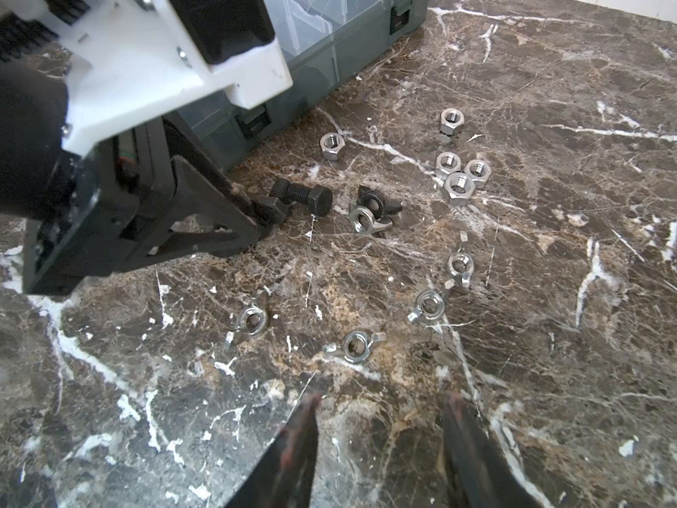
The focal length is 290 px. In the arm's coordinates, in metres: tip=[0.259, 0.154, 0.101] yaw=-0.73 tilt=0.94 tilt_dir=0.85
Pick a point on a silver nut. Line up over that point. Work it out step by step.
Silver nut: pixel (452, 119)
Where the gripper would land: (381, 412)
Error right in the image ≈ 0.067 m
Error up in the image ≈ 0.233 m
Image right, in the arm's axes = (cos(yaw), sin(yaw)) = (cos(-0.73), sin(-0.73)) = (0.745, -0.667)
Image up, in the arm's axes = (-sin(yaw), cos(yaw)) = (0.667, 0.745)
Move = error right × image right + error up × image up = 0.067 × (0.745, -0.667) + 0.233 × (0.667, 0.745) = (0.205, 0.129) m
Target = tip + move = (0.259, 0.154) + (0.205, 0.129) = (0.464, 0.283) m
Length of the move = √(0.205² + 0.129²) = 0.242 m
Lined up to begin with (within 0.02 m)? 0.242 ≥ 0.02, so no
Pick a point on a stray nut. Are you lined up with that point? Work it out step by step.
Stray nut: pixel (458, 187)
Where the gripper would land: (381, 412)
Error right in the image ≈ 0.064 m
Error up in the image ≈ 0.159 m
Image right, in the arm's axes = (cos(yaw), sin(yaw)) = (cos(-0.73), sin(-0.73)) = (0.745, -0.667)
Image up, in the arm's axes = (-sin(yaw), cos(yaw)) = (0.667, 0.745)
Move = error right × image right + error up × image up = 0.064 × (0.745, -0.667) + 0.159 × (0.667, 0.745) = (0.154, 0.076) m
Target = tip + move = (0.259, 0.154) + (0.154, 0.076) = (0.413, 0.230) m
Length of the move = √(0.154² + 0.076²) = 0.172 m
Lined up (within 0.02 m)? 0.172 ≥ 0.02, so no
